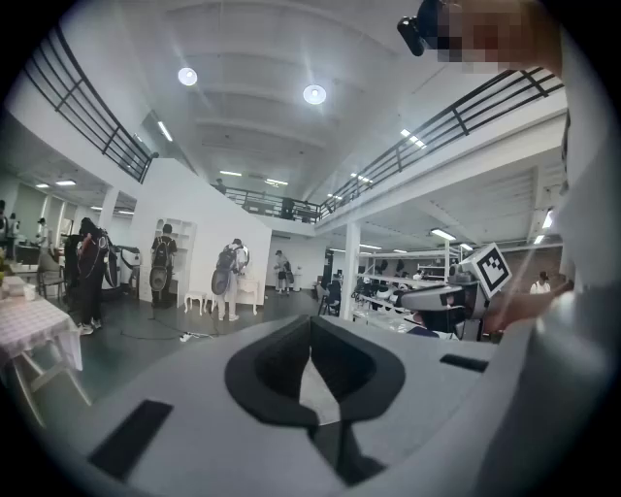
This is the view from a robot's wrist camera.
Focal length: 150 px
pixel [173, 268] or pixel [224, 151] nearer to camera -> pixel [173, 268]
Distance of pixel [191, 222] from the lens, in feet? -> roughly 9 ft
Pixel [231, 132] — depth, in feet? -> roughly 14 ft
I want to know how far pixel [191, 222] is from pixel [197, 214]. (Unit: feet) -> roughly 1 ft
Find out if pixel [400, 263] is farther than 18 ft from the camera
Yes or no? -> no
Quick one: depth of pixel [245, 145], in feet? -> roughly 17 ft
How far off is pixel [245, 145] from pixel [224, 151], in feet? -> roughly 4 ft
